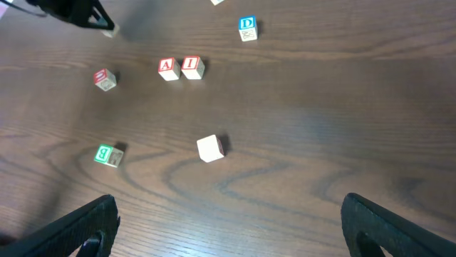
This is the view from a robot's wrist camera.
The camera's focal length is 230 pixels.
Q1. Which side edge of the image, left or right, would the red-faced cube @ [105, 81] reach first if pushed sideways along the shortest route out? Answer in JSON.
A1. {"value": "left"}

Q2. If you stood facing the lens, would the block @ [209, 145] be on your right compared to the red-faced cube @ [105, 81]? Answer in JSON.
A2. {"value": "no"}

Q3. Cutting away the image from the top down, is the red-faced cube @ [105, 81] gone before the block @ [209, 145]? Answer in JSON.
A3. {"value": "yes"}

